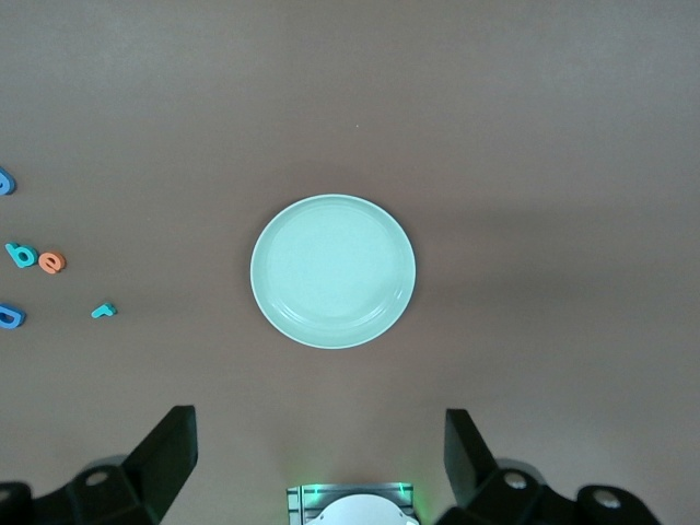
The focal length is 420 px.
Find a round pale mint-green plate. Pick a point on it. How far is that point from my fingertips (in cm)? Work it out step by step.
Where the fingertips would meet: at (324, 418), depth ≈ 16.4 cm
Round pale mint-green plate: at (334, 261), depth ≈ 52.6 cm
Ahead = object depth - fingertip depth = 52.6 - 16.4 = 36.2 cm
Right of the fingertips ≈ -1.2 cm
Down from the fingertips ≈ -6.3 cm
Total distance = √(ahead² + right² + down²) = √(36.2² + (-1.2)² + (-6.3)²) = 36.8 cm
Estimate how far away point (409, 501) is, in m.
0.675
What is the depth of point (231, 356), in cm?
57.1
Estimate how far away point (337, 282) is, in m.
0.535
